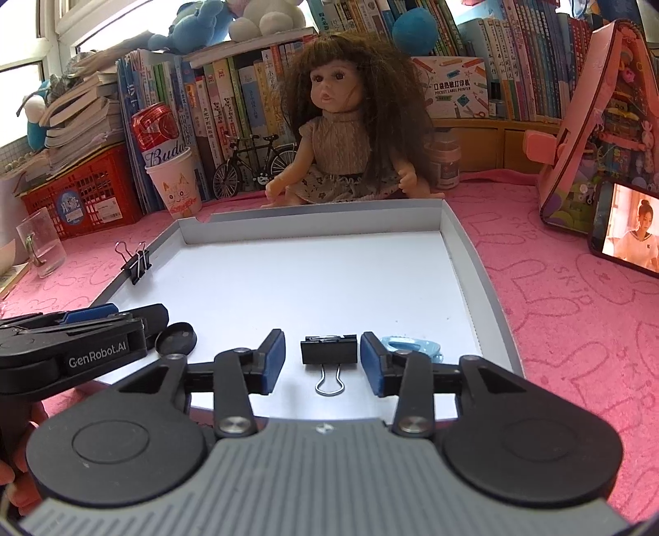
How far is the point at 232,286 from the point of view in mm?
266

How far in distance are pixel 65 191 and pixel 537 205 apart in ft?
2.740

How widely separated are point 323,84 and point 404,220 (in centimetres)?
18.4

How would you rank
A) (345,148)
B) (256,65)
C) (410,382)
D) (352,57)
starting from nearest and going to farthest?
(410,382)
(352,57)
(345,148)
(256,65)

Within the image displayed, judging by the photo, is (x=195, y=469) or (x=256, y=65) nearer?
(x=195, y=469)

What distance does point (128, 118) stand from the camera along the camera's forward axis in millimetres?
410

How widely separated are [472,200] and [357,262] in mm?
199

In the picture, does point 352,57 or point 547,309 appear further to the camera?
point 352,57

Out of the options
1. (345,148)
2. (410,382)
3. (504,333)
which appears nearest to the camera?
(410,382)

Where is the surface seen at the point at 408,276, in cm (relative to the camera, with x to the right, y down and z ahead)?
(6.7, 1.1, 24.3)

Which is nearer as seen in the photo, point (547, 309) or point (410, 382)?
point (410, 382)

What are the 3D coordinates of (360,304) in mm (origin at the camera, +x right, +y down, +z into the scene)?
(26, 31, 225)

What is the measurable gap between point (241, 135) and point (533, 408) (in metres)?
0.515

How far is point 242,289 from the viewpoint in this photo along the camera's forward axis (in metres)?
0.261

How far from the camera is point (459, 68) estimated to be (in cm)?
35.7

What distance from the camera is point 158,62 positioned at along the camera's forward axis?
0.390 meters

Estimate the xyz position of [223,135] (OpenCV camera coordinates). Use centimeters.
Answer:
(-17.3, -21.4, 46.8)

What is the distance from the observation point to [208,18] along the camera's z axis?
37.0 cm

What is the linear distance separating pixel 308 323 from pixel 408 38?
417 millimetres

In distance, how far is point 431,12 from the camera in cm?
34.7

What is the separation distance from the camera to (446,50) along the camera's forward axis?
14.85 inches

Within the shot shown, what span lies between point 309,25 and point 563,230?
46.9 cm

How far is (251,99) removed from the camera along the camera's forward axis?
44.6 cm
